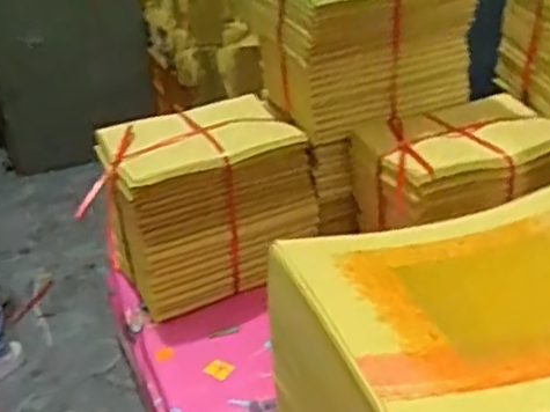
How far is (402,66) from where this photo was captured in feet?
2.096

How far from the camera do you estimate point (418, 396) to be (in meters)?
0.323

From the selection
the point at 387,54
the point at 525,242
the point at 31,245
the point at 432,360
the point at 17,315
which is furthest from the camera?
the point at 31,245

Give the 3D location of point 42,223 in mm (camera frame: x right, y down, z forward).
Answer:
(-656, 51, 2138)

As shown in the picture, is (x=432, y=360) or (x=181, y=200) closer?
(x=432, y=360)

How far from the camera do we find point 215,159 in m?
0.616

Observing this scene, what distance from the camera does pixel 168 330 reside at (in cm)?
64.9

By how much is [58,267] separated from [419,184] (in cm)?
159.9

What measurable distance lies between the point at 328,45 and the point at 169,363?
0.287 m

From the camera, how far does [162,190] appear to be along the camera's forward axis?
60.6 cm

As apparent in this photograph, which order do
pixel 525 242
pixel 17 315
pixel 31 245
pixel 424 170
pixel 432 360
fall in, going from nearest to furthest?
pixel 432 360 → pixel 525 242 → pixel 424 170 → pixel 17 315 → pixel 31 245

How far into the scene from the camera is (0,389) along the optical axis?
1.661 m

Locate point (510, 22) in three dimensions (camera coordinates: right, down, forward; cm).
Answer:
(21.7, -17.0, 68.5)

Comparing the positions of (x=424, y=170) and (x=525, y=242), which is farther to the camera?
(x=424, y=170)

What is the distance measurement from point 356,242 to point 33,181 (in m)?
1.981

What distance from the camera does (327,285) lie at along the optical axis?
15.26 inches

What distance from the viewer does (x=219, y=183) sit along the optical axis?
61.9 cm

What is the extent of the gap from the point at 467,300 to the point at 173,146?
1.119ft

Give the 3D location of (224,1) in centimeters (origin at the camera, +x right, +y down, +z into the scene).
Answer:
(-11.9, -47.9, 176.0)

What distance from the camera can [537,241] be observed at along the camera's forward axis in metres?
0.436

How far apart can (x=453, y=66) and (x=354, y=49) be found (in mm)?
108

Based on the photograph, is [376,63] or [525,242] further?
[376,63]

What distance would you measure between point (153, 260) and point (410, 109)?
0.854 feet
